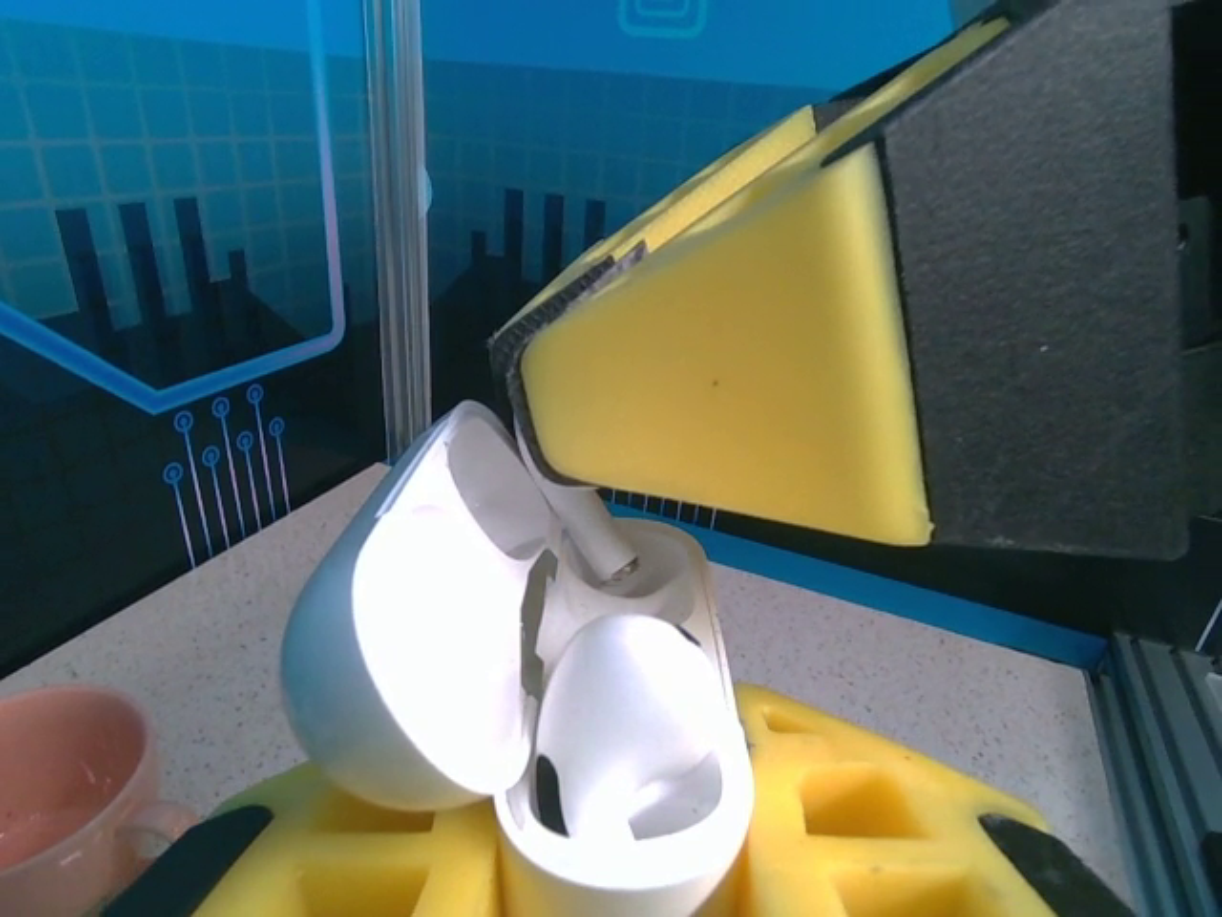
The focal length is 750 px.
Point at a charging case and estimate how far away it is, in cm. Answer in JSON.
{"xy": [409, 702], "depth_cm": 4.9}
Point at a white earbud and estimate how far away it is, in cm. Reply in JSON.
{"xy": [634, 707], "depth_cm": 5.6}
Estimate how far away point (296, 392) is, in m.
0.71
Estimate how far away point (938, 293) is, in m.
0.06
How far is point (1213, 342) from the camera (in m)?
0.08
